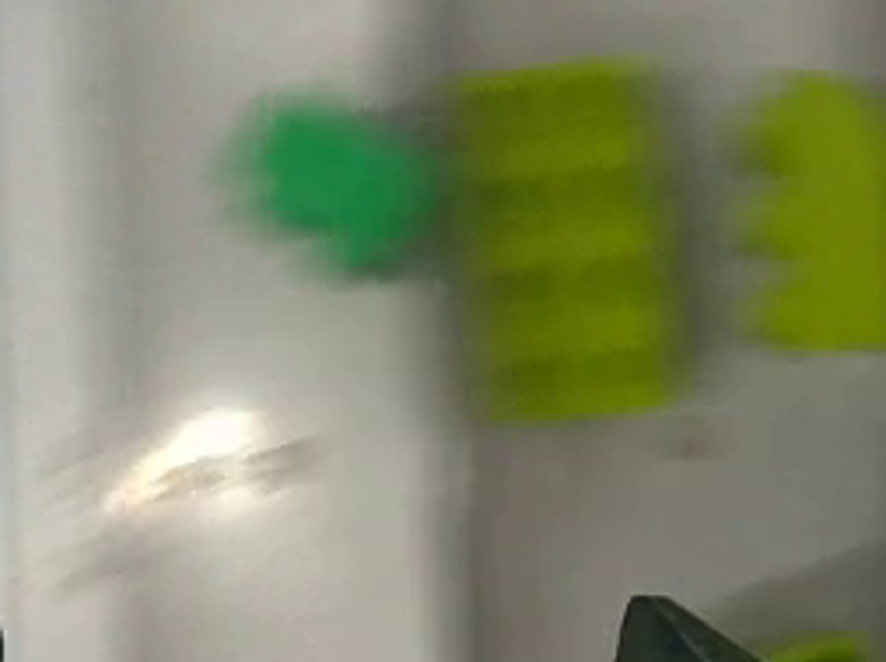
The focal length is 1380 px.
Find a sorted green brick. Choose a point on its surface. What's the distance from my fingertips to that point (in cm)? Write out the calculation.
Where the fingertips would meet: at (300, 626), depth ≈ 14.9 cm
Sorted green brick: at (849, 218), depth ≈ 22.4 cm
Forward = object depth - fingertip depth = 22.4 - 14.9 = 7.5 cm
Right of the fingertips ≈ 8.7 cm
Down from the fingertips ≈ -5.7 cm
Straight-line distance = sqrt(forward^2 + right^2 + down^2) = sqrt(7.5^2 + 8.7^2 + (-5.7)^2) = 12.8 cm
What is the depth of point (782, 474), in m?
0.258
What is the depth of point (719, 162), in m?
0.260
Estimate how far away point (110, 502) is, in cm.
28.2
